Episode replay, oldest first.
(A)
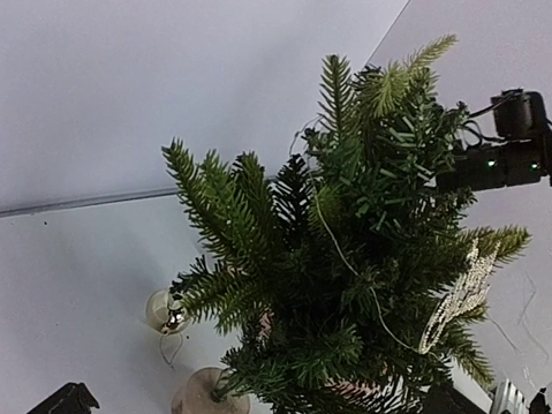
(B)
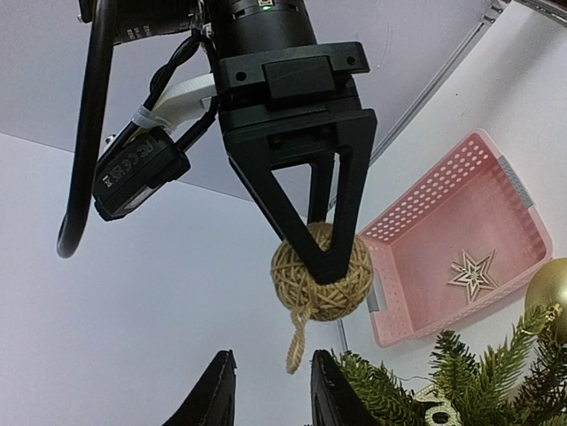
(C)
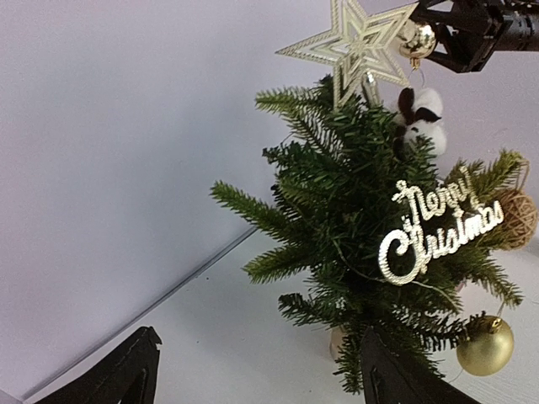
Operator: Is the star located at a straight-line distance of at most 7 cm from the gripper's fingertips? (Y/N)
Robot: N.
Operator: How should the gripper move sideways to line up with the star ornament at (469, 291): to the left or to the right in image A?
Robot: Right.
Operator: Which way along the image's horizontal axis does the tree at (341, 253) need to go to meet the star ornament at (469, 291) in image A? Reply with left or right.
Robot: Right.
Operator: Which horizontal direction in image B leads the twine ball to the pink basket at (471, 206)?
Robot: Right.
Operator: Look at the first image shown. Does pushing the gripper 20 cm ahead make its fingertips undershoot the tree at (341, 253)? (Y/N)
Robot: N.
